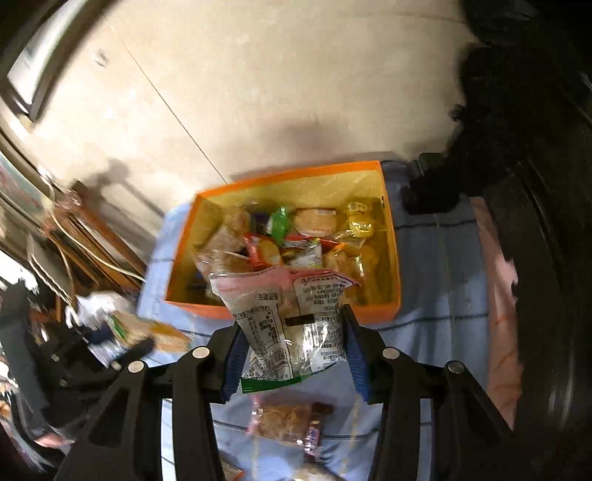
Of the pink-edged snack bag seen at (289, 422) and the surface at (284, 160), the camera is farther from the surface at (284, 160).
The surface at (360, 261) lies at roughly 33.4 centimeters from the camera.
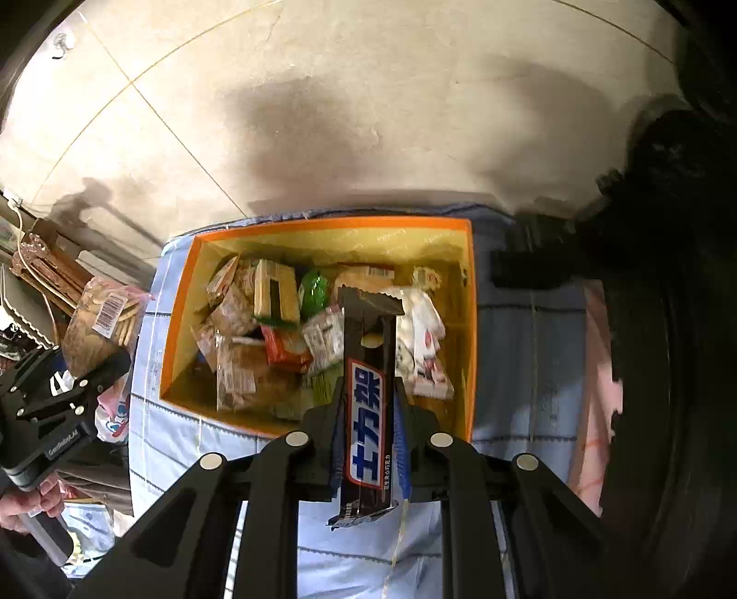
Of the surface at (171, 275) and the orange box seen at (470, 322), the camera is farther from the surface at (171, 275).
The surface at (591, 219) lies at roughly 19.2 centimeters from the camera.
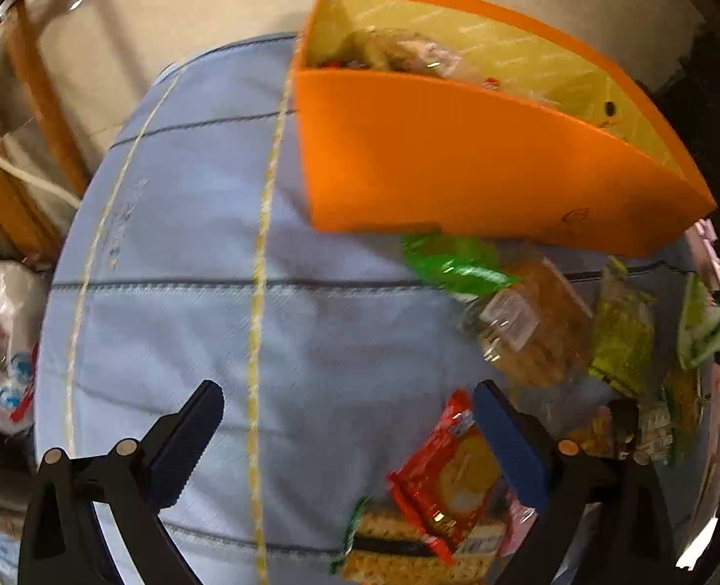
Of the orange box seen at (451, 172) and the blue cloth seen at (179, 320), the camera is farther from the blue cloth.
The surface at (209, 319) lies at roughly 17.2 centimeters from the camera.
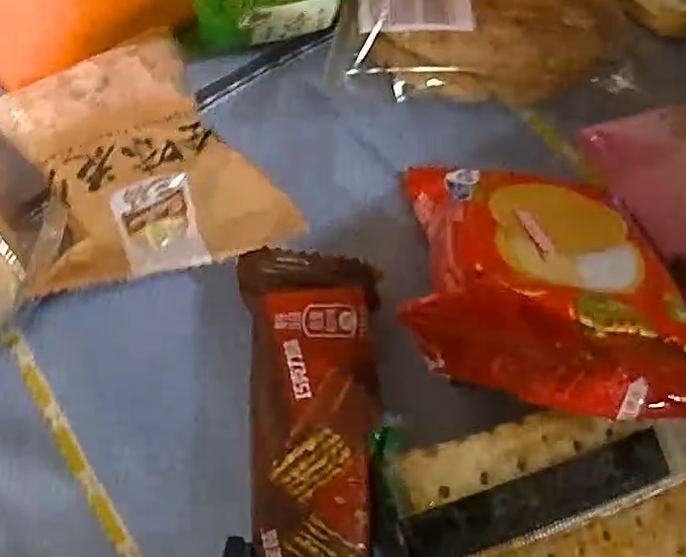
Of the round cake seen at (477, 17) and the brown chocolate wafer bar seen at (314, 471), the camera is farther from the round cake.
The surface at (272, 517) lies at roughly 10.6 centimeters from the camera.
